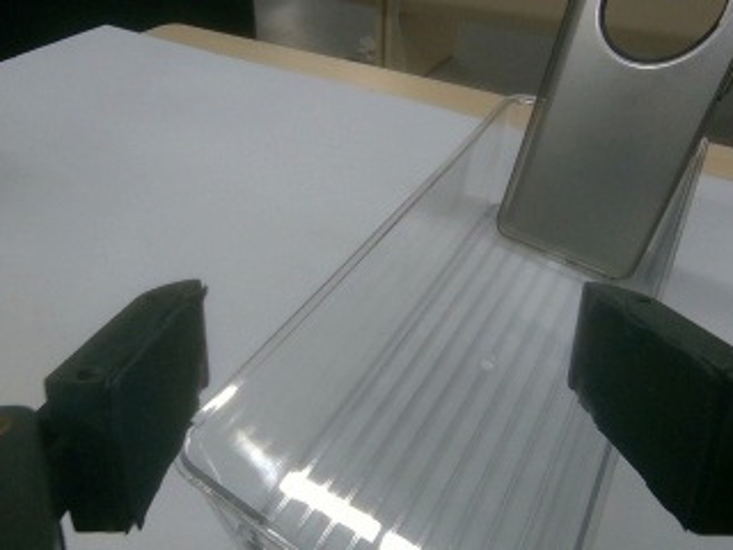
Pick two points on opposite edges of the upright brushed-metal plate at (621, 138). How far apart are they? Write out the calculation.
Physical span ≈ 7.8 cm
Opposite edges: (545, 75), (692, 146)
Span in pixels = √((692 − 545)² + (146 − 75)²) = 163 px
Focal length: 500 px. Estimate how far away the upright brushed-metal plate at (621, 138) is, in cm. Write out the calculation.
Distance = focal length × physical span / span in pixels = 500 × 7.8 / 163 = 23.9 cm
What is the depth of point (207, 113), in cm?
43.8
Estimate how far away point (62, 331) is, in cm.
26.0
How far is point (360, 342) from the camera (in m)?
0.245
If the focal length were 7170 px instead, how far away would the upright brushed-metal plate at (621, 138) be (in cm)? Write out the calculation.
Distance = focal length × physical span / span in pixels = 7170 × 7.8 / 163 = 343.1 cm
